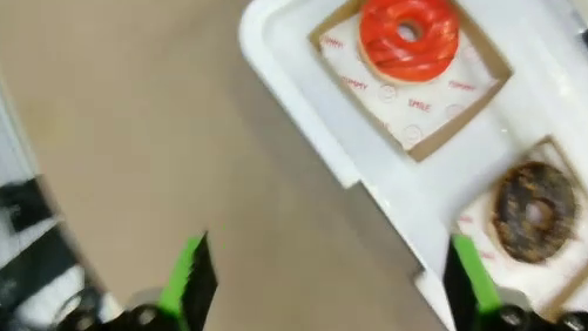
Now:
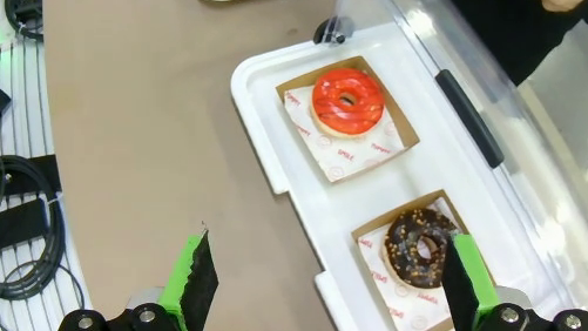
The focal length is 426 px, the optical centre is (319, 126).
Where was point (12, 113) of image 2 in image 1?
out of view
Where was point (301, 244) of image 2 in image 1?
[386, 237]
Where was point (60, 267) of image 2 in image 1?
[107, 292]
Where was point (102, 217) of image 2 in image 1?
[133, 267]
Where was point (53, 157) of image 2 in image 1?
hidden
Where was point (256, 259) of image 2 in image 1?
[336, 270]
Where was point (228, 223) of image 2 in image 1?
[290, 234]
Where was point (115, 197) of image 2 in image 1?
[139, 238]
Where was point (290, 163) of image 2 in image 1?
[351, 137]
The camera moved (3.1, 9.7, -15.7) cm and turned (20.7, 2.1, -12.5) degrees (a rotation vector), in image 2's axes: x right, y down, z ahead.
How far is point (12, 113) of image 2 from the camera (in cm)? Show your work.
Match in image 1: out of view, so can't triangulate
Depth: about 62.0 cm
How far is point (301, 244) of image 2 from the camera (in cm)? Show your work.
Match in image 1: (386, 237)
Lens distortion: small
Without the rotation = (386, 237) rotated by (-20.7, -2.1, 12.5) degrees = (332, 439)
Parallax in y = 439 - 244 = 195 px
Pixels from centre = 439 - 126 = 313 px
Depth = (focal length * move down - pixels from centre * move ahead) / parallax = (426 * 9.7 - 313 * (-15.7)) / 195 = (4132.2 - (-4914.1)) / 195 = 9046.3 / 195 = 46.4 cm
